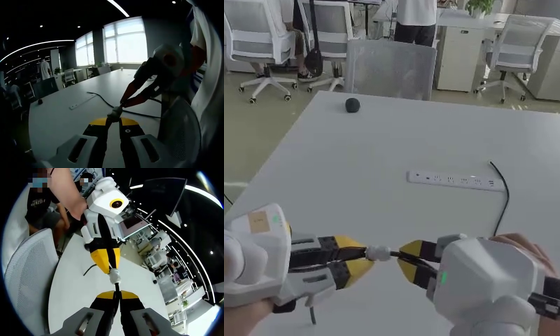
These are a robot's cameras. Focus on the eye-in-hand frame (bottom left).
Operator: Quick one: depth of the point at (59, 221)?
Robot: 64.7 centimeters.
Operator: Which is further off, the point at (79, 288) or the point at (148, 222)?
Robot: The point at (148, 222).
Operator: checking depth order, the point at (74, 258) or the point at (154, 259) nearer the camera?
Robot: The point at (74, 258).
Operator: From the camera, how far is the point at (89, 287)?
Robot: 30.7 centimeters.
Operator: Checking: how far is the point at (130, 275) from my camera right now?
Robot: 59.1 centimeters.
